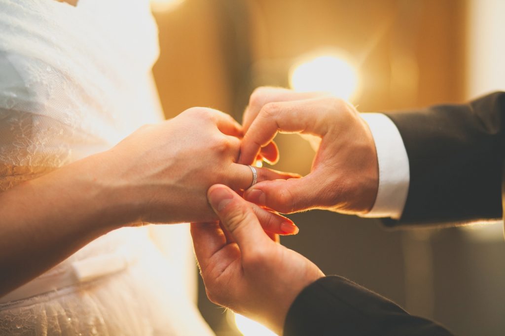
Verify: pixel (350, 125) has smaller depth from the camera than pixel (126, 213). no
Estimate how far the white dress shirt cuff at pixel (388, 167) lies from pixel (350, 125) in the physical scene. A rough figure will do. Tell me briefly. Somewhere around 5 cm.
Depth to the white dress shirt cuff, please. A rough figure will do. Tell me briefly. Somewhere near 42 cm.
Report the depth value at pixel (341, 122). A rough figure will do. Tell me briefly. I'd say 39 cm.
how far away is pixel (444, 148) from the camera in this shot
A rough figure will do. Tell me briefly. 43 cm from the camera.
